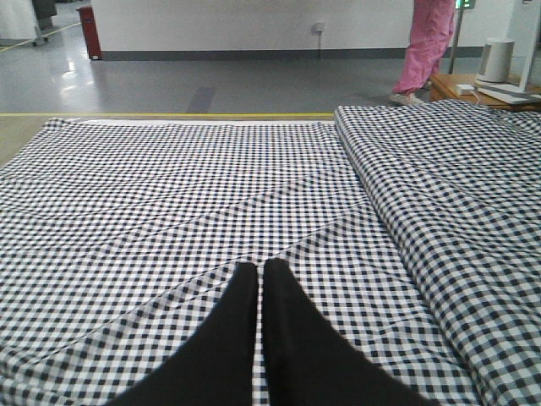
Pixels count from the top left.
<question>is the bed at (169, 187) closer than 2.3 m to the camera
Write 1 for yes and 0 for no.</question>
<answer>1</answer>
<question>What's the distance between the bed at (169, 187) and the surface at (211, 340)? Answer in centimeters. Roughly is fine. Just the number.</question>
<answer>105</answer>
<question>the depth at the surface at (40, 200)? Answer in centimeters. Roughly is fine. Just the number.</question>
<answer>106</answer>
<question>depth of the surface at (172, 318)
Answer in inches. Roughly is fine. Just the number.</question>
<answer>27</answer>
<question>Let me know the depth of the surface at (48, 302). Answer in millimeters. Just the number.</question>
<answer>736</answer>
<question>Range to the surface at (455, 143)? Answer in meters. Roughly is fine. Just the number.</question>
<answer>1.11</answer>
